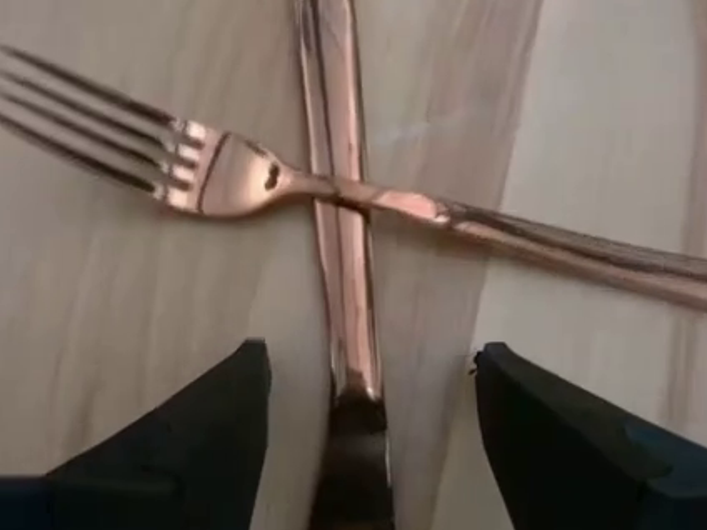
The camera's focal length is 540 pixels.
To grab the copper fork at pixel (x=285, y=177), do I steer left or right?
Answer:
left
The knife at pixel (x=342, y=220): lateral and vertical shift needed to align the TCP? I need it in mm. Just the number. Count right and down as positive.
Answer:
[-6, -27]
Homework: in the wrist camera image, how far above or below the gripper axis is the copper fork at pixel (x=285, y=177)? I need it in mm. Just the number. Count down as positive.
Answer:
-35
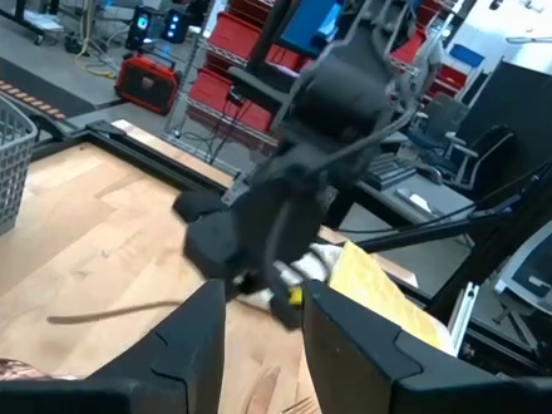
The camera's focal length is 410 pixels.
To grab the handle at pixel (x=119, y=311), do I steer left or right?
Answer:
left
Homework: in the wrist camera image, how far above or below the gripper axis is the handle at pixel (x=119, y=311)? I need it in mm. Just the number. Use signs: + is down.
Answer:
194
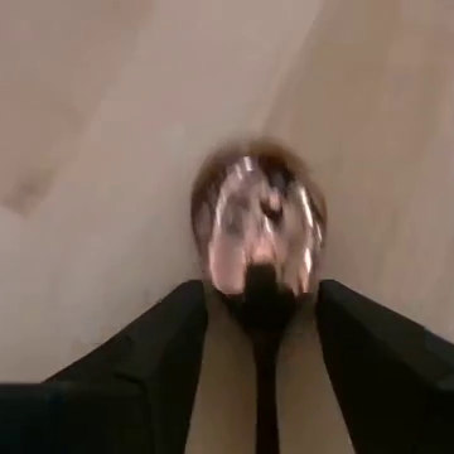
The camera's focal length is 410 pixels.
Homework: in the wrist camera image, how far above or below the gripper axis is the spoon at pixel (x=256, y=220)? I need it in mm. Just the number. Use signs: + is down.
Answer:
-26
